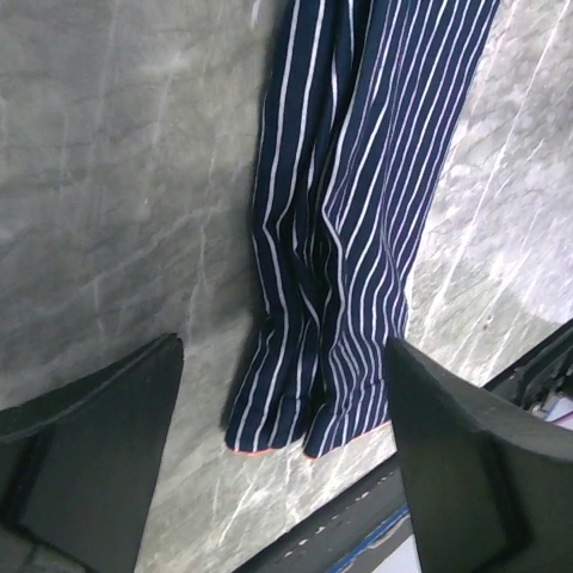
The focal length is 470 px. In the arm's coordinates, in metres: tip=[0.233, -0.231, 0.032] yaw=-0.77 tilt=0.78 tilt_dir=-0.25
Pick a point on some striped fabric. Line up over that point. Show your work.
Striped fabric: pixel (370, 74)
Going straight down, the gripper lands at: (238, 313)
Error right in the picture ≈ 0.036 m
Error up in the picture ≈ 0.077 m
Picture right, in the arm's axes = (cos(yaw), sin(yaw)) = (cos(-0.77), sin(-0.77)) = (0.718, -0.696)
Picture up, in the arm's axes = (-sin(yaw), cos(yaw)) = (0.696, 0.718)
Move = error right × picture right + error up × picture up = 0.036 × (0.718, -0.696) + 0.077 × (0.696, 0.718) = (0.079, 0.030) m
Goal = tip + move = (0.233, -0.231) + (0.079, 0.030) = (0.312, -0.201) m
Distance to move = √(0.079² + 0.030²) = 0.085 m
Lined up already (within 0.02 m)? 0.085 ≥ 0.02, so no
